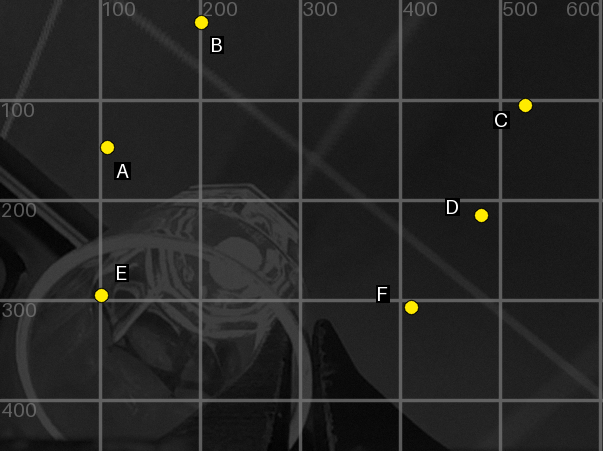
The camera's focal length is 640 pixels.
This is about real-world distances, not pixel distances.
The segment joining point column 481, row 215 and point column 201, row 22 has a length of 10.6 cm.
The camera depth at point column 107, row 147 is 23.3 cm.
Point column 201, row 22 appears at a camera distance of 20.8 cm.
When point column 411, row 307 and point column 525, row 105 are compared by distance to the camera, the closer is point column 525, row 105.
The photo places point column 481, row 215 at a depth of 19.0 cm.
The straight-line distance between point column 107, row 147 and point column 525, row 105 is 14.3 cm.
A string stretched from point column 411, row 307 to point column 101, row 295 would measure 9.6 cm.
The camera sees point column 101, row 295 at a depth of 16.3 cm.
